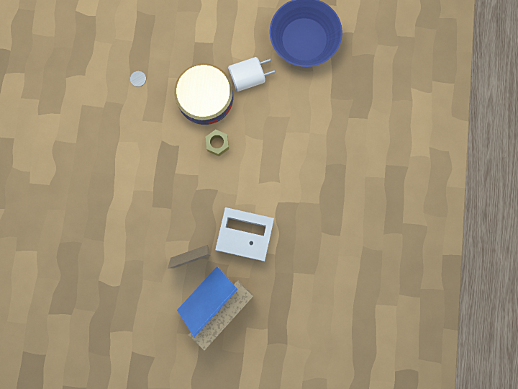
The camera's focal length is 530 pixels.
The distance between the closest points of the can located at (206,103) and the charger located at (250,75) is 0.4 cm.
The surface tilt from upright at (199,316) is 35 degrees.
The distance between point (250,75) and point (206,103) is 7.8 cm.
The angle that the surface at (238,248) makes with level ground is 0 degrees.
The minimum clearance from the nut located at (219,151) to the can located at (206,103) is 1.3 cm.
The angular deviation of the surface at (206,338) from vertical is 90 degrees.
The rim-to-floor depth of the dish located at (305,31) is 2.6 cm.
